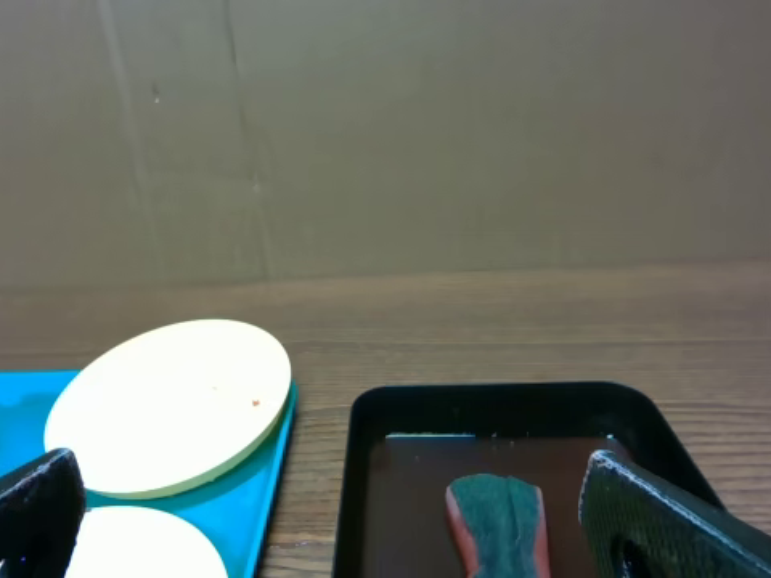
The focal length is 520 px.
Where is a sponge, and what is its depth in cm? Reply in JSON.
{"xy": [497, 504], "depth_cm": 27.5}
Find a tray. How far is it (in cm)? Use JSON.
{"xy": [4, 400], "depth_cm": 46.8}
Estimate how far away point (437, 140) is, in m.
0.571
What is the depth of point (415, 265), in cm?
63.0
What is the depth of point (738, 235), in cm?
56.8
